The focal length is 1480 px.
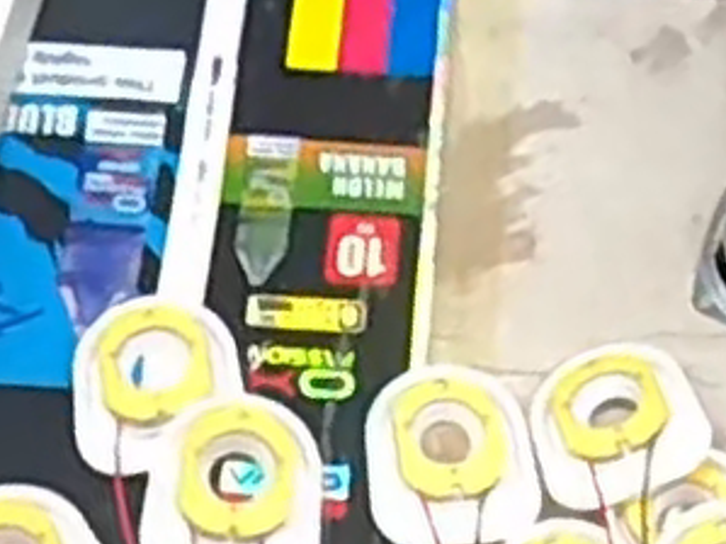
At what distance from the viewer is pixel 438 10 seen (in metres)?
0.527

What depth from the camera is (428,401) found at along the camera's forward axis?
1.456 ft

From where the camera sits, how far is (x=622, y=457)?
0.419 m

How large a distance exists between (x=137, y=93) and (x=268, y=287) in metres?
0.088

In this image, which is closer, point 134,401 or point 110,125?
point 134,401

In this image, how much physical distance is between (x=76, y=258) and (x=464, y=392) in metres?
0.134

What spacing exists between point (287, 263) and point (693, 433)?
14.3cm

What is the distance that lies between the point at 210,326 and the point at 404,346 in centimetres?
6.0

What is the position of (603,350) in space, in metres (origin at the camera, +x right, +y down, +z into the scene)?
(0.073, 0.024, 0.447)

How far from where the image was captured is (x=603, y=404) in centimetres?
44.1

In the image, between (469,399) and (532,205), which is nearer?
(469,399)

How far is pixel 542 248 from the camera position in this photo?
48.3 centimetres

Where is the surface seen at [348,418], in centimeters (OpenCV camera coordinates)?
(-0.4, 4.5, 45.3)

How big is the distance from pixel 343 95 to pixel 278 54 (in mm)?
28

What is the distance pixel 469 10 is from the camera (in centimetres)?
52.9

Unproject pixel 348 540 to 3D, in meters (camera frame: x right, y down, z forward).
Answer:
(-0.004, 0.078, 0.428)

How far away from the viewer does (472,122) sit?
1.656 ft

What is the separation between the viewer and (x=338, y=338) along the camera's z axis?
1.530 feet

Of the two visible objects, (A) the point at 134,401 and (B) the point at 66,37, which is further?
(B) the point at 66,37

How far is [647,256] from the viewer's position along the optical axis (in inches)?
18.86
